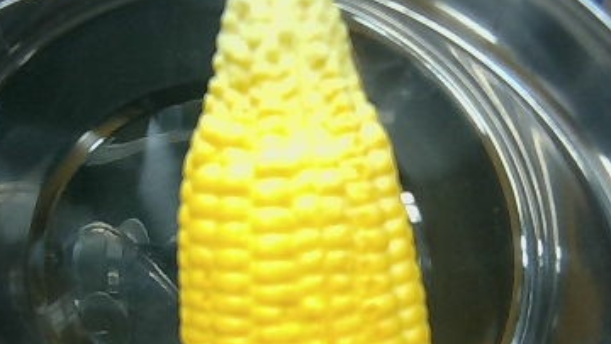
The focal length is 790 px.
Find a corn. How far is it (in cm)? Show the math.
Position in the image: (302, 295)
Endpoints: (183, 290), (420, 280)
Span in pixels = √((420 - 183)² + (290 - 280)²) = 237 px
Real span ≈ 4.0 cm
Distance from the camera = focal length × real span / span in pixels = 790 × 4.0 / 237 = 13.3 cm
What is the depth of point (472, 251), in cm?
25.3
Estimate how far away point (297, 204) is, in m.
0.121
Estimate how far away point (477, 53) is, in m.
0.160
